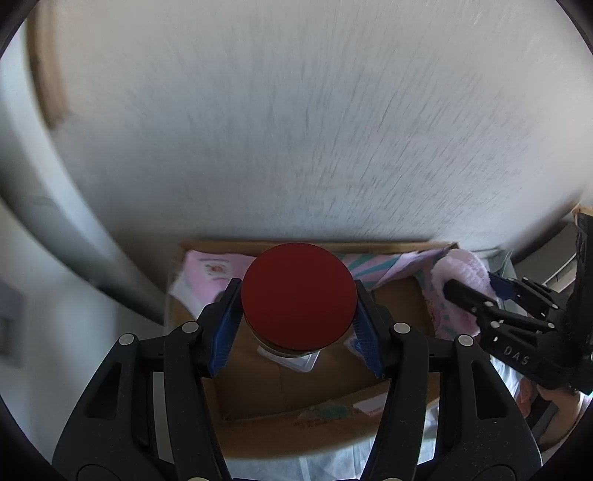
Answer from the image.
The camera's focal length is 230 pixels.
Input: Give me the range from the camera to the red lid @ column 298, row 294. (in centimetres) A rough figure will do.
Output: 10
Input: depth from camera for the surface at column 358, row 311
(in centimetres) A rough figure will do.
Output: 10
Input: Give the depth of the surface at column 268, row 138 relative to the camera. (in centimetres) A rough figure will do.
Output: 12
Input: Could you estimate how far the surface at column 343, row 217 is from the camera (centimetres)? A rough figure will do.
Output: 20
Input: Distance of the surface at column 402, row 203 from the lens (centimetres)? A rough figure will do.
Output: 19
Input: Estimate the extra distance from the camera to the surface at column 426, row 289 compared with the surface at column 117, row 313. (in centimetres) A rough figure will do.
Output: 12
